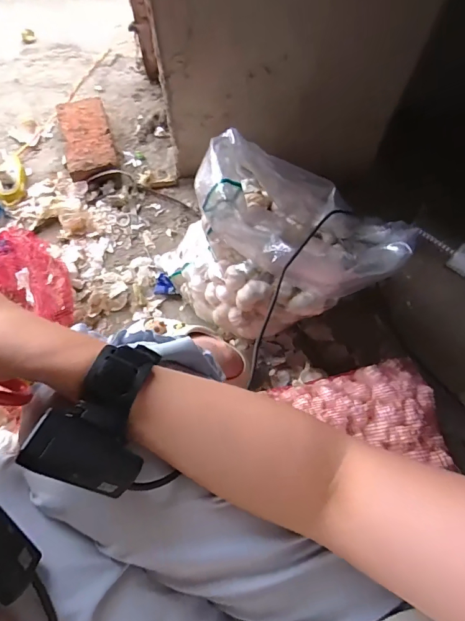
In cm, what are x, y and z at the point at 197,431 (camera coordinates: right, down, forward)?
(-2.3, 8.1, 26.7)

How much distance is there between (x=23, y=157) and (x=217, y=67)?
547mm

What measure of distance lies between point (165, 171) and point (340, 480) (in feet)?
2.739

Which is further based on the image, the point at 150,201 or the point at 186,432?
the point at 150,201

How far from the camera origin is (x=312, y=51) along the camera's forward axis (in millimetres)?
683

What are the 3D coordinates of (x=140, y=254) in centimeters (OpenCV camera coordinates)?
(-20.2, -12.4, 86.9)

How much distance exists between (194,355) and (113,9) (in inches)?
59.52

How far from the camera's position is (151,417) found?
0.262 metres

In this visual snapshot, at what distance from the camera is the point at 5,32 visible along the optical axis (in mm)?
1272

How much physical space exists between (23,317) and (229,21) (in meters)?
0.618

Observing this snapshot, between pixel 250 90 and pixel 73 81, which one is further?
pixel 73 81

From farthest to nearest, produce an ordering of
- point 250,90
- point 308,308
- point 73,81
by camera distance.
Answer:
point 73,81 > point 250,90 > point 308,308

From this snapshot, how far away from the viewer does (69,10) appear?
1367 millimetres

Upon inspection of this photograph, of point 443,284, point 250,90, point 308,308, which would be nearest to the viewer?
point 308,308

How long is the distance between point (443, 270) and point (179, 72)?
2.131 feet

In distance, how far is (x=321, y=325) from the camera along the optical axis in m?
0.795

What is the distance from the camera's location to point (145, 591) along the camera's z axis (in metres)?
0.304

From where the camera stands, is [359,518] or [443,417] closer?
[359,518]

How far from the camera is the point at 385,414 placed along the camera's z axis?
573mm

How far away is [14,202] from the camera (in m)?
0.909

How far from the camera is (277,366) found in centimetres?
78.4

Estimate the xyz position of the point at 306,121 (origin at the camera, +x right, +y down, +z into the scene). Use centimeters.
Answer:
(15.0, -38.3, 80.1)
